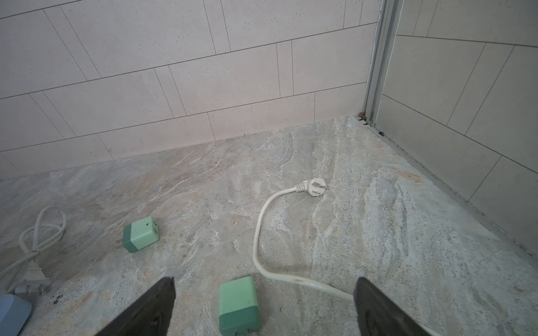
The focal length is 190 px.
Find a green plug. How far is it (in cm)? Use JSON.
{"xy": [141, 232], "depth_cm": 29.8}
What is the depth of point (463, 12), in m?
0.300
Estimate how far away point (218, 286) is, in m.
0.246
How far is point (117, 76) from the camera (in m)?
0.477
